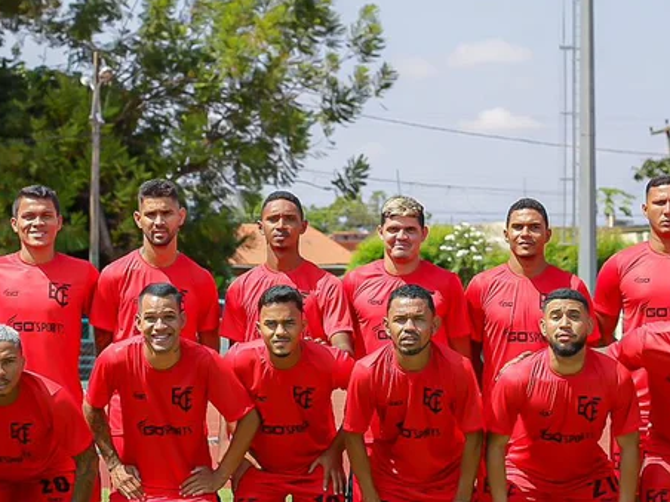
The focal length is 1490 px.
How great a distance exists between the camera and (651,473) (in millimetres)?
7391

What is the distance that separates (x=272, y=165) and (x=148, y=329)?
79.8 feet

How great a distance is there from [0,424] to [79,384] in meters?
0.88

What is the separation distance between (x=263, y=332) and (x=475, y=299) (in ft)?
4.61

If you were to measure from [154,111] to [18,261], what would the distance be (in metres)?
23.7

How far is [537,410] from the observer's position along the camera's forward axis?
7.27 metres

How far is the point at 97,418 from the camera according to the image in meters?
7.44

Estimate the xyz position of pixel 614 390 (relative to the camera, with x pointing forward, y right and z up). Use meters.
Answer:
(7.20, 1.35, -0.67)

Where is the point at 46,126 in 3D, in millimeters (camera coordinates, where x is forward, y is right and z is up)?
(29738, -5706, 2469)

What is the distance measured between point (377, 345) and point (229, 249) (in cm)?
2387

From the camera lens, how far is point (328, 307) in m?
8.28

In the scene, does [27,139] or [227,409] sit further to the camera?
[27,139]

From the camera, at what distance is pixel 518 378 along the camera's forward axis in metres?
7.27

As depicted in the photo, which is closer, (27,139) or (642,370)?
(642,370)

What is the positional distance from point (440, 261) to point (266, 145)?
44.9 ft

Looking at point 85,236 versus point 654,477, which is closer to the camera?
point 654,477

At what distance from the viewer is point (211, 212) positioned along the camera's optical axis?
3115cm

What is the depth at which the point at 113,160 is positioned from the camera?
98.3ft

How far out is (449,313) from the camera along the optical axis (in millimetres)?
8245

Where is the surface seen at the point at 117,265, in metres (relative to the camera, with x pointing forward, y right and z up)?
(8.34, -1.20, -0.08)

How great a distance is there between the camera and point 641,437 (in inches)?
300
